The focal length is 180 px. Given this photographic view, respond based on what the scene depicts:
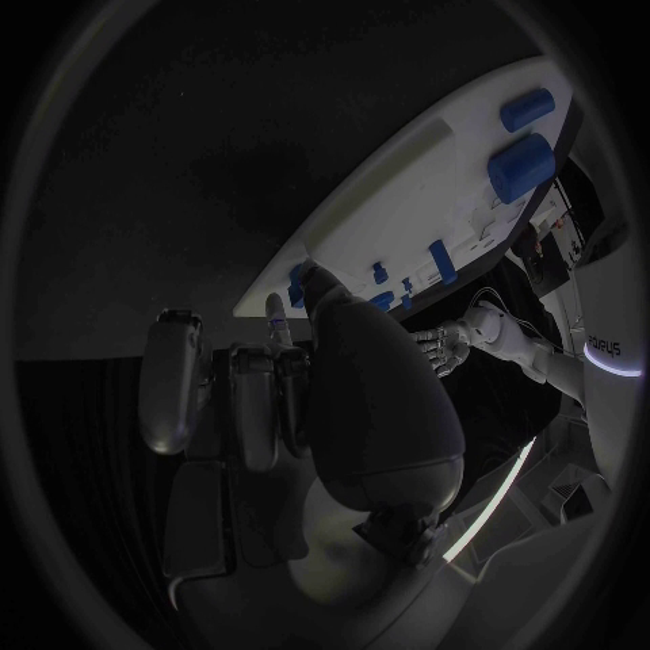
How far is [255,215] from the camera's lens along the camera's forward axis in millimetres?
99

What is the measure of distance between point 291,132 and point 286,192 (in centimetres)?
3.1

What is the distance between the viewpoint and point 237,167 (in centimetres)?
7.0

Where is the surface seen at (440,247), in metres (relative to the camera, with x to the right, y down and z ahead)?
(0.124, -0.063, 0.156)

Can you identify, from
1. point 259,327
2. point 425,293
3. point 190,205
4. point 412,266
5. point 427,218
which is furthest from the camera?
point 425,293

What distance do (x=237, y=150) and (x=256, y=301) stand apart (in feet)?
0.41

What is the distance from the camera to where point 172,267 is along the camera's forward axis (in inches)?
3.99

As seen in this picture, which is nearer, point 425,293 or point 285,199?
point 285,199

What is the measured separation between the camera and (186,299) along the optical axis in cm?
13.6

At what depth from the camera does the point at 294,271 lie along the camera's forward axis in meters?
0.15

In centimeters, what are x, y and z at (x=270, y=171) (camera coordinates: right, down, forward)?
(-2.5, -6.2, 7.8)

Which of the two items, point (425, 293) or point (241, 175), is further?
point (425, 293)

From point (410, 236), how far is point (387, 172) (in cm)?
6.8

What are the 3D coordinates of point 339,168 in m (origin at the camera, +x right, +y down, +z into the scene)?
(0.011, -0.071, 0.089)

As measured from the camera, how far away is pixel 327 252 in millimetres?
120

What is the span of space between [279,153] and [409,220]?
0.314 ft

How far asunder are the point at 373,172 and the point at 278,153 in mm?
52

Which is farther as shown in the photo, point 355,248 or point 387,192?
point 355,248

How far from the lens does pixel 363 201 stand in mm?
92

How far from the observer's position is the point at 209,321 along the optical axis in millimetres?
183

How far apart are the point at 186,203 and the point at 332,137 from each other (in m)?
0.08

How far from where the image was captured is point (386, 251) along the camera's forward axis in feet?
0.48

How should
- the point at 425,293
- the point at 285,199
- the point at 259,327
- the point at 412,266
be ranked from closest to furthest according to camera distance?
the point at 285,199 < the point at 412,266 < the point at 259,327 < the point at 425,293
